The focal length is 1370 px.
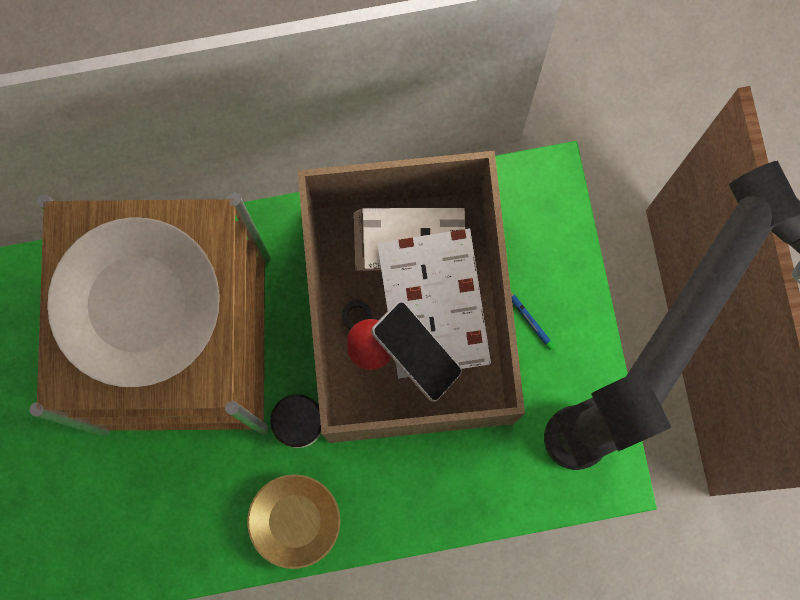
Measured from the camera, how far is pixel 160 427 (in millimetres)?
2222

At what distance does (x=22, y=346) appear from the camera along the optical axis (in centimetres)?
225.7

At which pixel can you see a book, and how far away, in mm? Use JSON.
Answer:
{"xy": [439, 291], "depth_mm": 2096}

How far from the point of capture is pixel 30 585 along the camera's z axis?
2.19 m

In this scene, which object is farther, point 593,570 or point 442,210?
point 593,570

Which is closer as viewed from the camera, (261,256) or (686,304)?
(686,304)

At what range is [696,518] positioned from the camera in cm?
296.0

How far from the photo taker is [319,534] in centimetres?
219.9

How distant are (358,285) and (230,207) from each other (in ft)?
1.45

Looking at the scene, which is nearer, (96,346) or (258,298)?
(96,346)

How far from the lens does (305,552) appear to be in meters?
2.19

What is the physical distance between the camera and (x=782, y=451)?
7.709 feet

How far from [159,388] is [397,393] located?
518mm

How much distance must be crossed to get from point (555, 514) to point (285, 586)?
3.032ft

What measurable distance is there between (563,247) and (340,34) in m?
0.51

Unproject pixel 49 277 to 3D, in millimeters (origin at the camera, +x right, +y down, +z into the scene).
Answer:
(-473, -30, 1855)

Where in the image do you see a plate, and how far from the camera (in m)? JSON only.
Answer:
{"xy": [293, 521], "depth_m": 2.205}

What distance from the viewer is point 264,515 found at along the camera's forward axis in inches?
86.71

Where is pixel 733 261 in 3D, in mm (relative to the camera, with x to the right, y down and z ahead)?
(466, -54, 1920)
